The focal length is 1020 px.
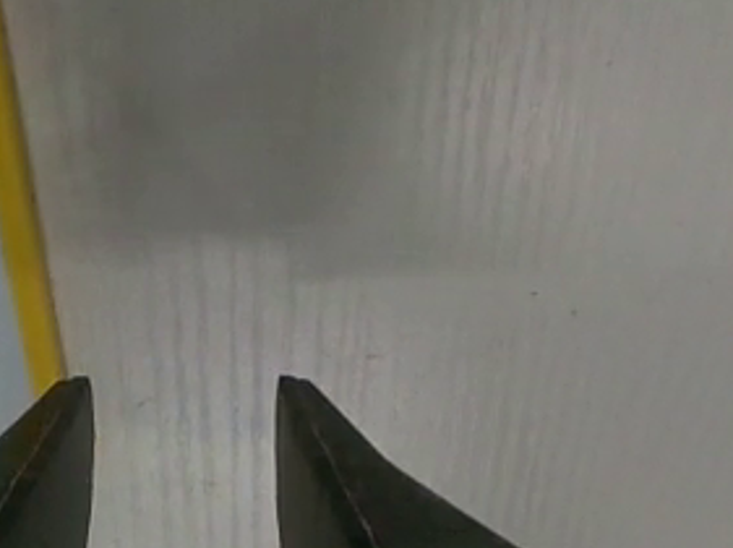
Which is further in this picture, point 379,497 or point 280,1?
point 280,1

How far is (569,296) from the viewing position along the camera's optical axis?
0.570 ft

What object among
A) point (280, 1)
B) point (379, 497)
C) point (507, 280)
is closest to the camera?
point (379, 497)

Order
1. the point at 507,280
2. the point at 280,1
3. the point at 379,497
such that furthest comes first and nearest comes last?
the point at 507,280 → the point at 280,1 → the point at 379,497

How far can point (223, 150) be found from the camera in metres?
0.156

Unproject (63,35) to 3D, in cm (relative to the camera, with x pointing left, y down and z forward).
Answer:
(4.4, -3.5, 14.5)

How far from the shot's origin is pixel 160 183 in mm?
158

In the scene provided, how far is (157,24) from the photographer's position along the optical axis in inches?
5.71

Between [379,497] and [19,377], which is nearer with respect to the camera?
[379,497]

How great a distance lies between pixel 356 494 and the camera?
101mm

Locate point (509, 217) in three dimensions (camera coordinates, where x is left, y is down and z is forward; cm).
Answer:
(-2.2, -0.9, 16.6)

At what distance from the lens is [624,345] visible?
7.07 inches

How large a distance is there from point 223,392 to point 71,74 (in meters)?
0.063

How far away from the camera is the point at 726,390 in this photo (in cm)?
18.5

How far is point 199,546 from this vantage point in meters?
0.198

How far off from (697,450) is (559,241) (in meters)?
0.051

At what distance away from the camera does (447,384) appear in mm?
182

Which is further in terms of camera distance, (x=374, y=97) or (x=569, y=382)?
(x=569, y=382)

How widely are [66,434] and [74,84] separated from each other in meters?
0.056

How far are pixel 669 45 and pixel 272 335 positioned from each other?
2.96 inches

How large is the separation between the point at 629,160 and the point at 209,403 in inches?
3.16

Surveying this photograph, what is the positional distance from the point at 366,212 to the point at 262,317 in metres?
0.026

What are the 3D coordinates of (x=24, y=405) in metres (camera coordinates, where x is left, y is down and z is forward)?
(0.062, 0.024, 0.178)
